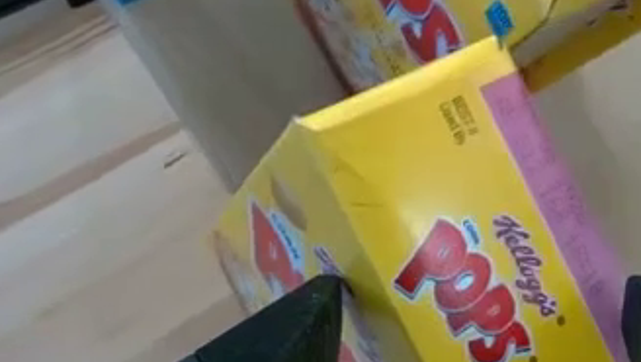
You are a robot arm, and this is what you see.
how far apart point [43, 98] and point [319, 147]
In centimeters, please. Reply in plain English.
The actual distance between point [43, 98] and point [319, 147] is close to 30.0 cm.
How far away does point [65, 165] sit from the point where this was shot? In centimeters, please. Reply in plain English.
Point [65, 165] is at a depth of 35.4 cm.
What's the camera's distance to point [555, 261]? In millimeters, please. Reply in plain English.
The distance from the camera to point [555, 261] is 103 mm.
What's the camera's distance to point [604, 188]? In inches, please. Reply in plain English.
The camera is separated from point [604, 188] by 9.5 in.
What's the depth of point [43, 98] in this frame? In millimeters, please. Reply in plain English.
Point [43, 98] is at a depth of 358 mm.
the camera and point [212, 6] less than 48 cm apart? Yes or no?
yes
